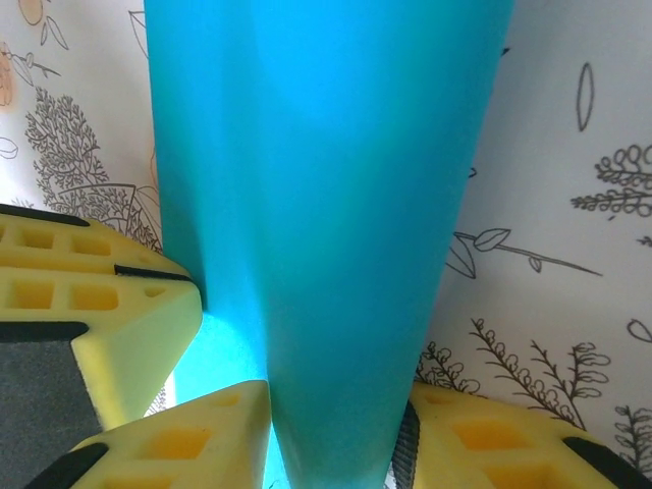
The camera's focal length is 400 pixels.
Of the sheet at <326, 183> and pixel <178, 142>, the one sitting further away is pixel <178, 142>.
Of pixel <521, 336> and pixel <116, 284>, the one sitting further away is pixel <116, 284>.
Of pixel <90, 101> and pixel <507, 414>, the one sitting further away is pixel <90, 101>.
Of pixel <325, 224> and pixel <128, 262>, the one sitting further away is pixel <128, 262>.
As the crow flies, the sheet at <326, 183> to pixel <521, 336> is 1.7 in.
